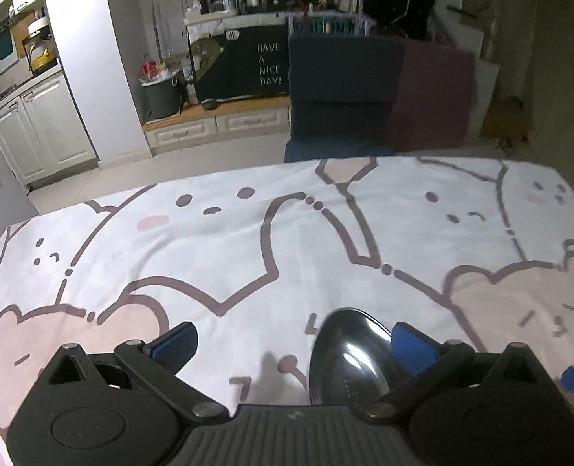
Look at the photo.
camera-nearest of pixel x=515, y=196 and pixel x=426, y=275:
pixel x=426, y=275
